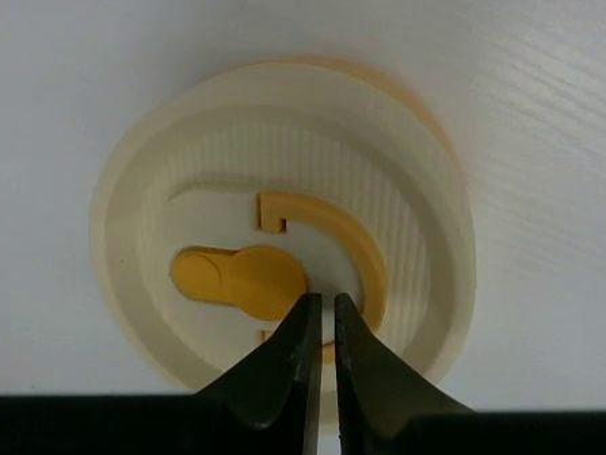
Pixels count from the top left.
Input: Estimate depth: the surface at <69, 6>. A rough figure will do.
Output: 20 cm
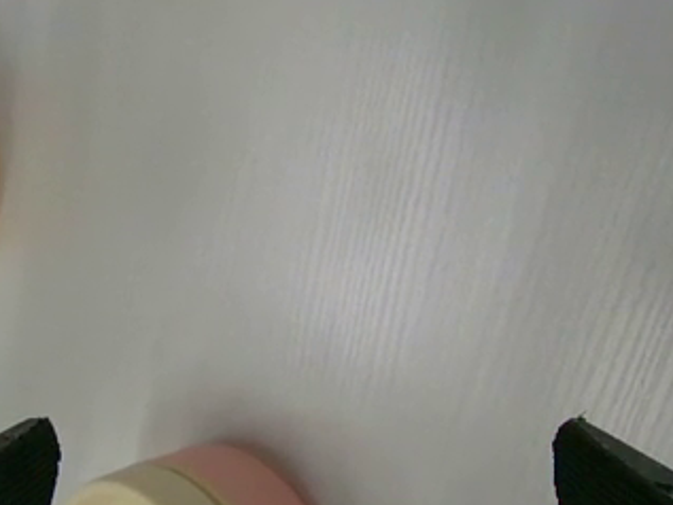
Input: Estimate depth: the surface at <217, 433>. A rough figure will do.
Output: 37 cm
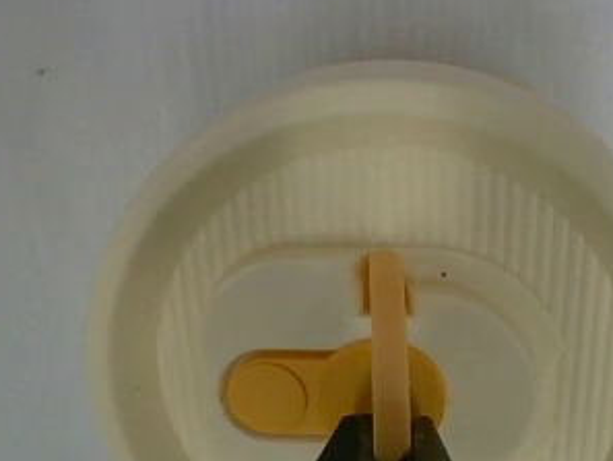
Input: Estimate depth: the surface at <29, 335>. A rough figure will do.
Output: 25 cm
